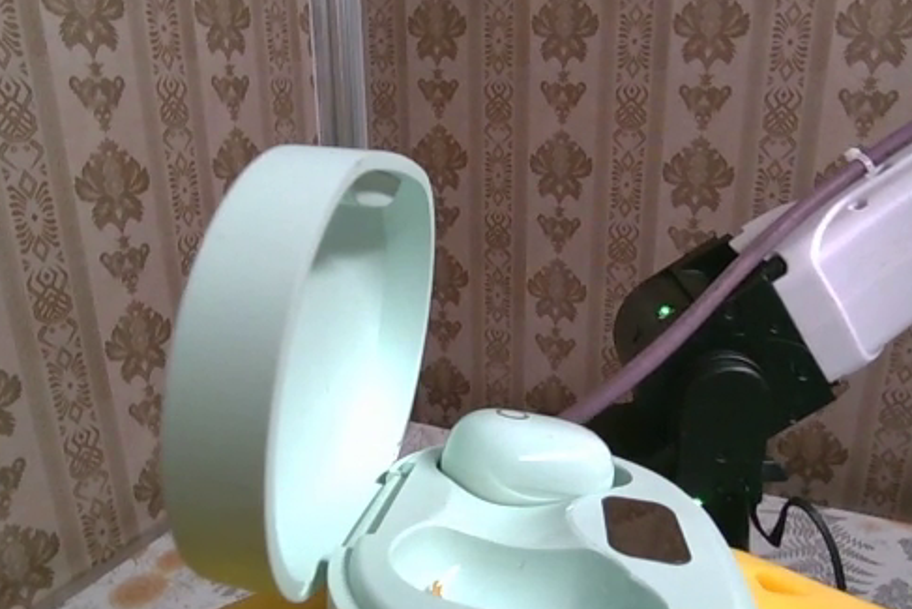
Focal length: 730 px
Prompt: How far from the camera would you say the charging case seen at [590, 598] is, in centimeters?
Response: 6.7 centimeters or so.

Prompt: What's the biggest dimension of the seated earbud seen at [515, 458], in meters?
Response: Probably 0.020 meters.

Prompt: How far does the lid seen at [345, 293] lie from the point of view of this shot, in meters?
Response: Roughly 0.089 meters.

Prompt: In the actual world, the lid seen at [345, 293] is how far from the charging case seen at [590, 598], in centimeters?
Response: Approximately 4.6 centimeters.

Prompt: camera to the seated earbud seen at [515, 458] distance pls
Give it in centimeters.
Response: The seated earbud seen at [515, 458] sits about 8.1 centimeters away.

